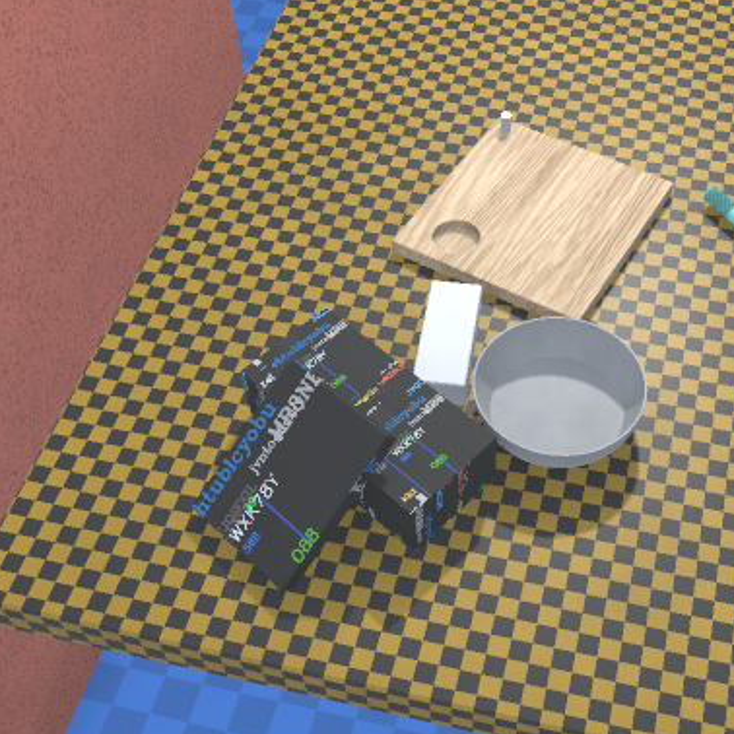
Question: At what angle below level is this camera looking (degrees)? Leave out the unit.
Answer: 52

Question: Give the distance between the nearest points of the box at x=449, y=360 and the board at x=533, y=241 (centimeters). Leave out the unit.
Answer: 1.2

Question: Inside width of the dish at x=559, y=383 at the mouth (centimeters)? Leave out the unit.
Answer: 9.7

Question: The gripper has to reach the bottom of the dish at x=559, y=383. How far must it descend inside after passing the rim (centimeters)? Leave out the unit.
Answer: 2.6

